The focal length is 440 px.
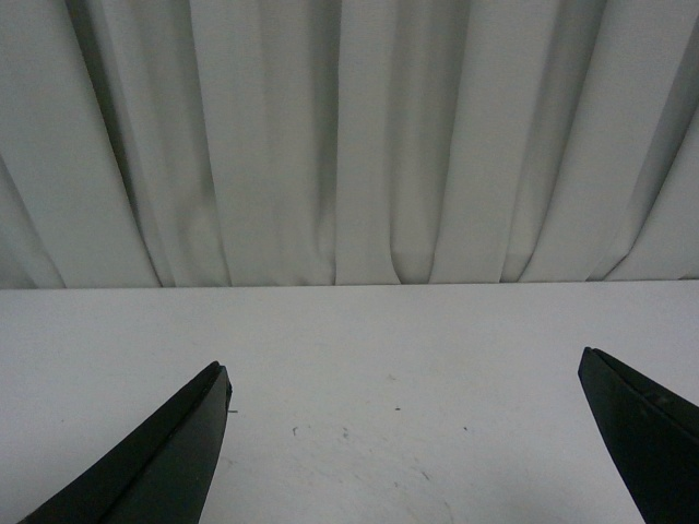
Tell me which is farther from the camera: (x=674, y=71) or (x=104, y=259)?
(x=104, y=259)

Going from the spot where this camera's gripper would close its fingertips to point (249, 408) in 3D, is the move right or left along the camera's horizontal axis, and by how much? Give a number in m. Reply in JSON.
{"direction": "left", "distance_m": 0.108}

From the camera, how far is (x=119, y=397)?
44.7cm

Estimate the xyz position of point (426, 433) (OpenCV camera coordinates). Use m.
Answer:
(0.071, 0.155, 0.403)

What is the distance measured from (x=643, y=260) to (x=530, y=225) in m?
0.182

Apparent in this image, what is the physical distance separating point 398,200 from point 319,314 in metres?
0.177

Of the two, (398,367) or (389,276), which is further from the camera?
(389,276)

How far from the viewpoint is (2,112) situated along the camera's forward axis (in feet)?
1.514

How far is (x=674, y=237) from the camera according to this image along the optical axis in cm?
56.7

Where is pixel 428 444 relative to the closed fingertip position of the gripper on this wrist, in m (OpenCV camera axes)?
(0.063, 0.139, 0.292)

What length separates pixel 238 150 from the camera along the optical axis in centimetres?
48.0

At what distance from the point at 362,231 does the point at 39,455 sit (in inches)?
15.73

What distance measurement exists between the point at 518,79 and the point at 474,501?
1.293 ft

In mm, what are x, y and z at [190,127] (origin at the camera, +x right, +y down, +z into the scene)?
(-178, -157, 484)

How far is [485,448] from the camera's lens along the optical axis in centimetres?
38.9

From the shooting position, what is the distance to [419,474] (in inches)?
14.43

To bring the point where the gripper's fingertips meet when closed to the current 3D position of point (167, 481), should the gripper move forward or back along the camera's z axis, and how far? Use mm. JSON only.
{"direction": "back", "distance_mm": 27}

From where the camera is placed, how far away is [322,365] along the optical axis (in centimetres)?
48.5

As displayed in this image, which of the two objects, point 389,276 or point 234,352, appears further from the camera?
point 389,276

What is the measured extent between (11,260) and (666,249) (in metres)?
0.897

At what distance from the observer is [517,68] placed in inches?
16.90

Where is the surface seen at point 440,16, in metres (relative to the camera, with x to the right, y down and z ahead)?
(0.089, -0.247, 0.425)

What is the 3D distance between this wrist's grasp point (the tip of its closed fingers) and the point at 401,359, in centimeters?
40.2

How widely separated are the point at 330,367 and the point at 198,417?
40.7 centimetres

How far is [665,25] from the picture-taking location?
16.01 inches
